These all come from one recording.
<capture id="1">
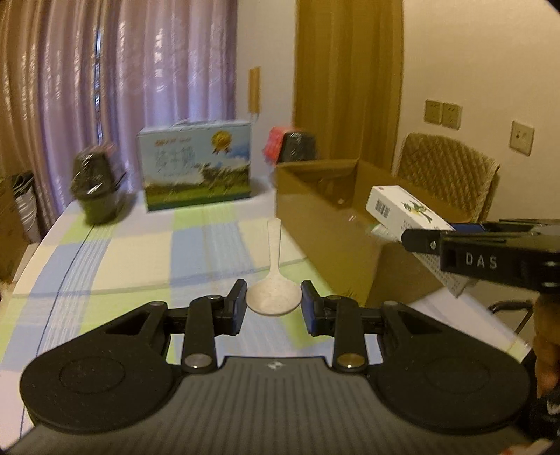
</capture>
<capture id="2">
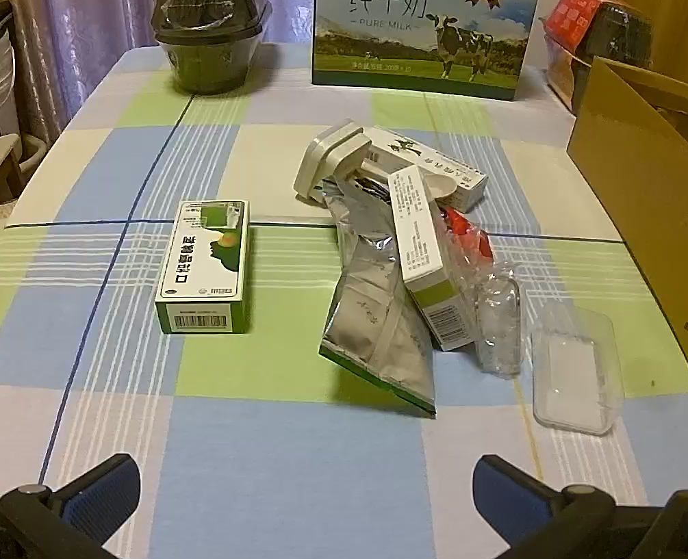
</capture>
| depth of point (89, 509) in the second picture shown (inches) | 3.8 |
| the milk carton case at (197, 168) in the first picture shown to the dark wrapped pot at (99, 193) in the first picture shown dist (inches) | 9.6 |
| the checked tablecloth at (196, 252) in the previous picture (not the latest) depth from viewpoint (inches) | 18.5 |
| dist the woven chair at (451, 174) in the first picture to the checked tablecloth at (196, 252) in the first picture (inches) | 32.2 |
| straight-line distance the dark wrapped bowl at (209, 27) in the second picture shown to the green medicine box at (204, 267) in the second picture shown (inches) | 12.8 |
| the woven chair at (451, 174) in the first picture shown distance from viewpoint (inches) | 28.7 |
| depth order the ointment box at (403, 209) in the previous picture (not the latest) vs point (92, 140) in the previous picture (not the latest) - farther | point (92, 140) in the previous picture (not the latest) |
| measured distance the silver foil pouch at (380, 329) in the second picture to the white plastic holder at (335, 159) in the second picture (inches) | 6.6 |
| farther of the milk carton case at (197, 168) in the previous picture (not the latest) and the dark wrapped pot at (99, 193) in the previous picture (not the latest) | milk carton case |
